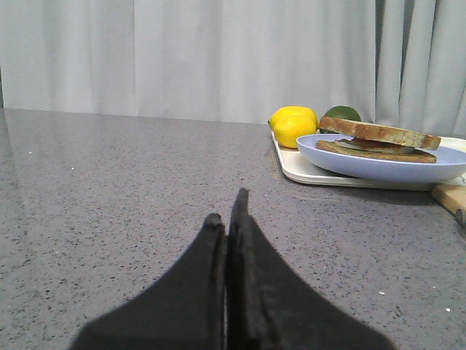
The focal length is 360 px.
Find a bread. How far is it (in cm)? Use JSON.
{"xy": [362, 130], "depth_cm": 44.3}
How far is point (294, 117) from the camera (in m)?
0.59
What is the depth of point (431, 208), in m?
0.41
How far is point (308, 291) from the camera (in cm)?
7.0
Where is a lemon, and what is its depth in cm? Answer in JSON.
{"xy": [292, 127], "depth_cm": 57.6}
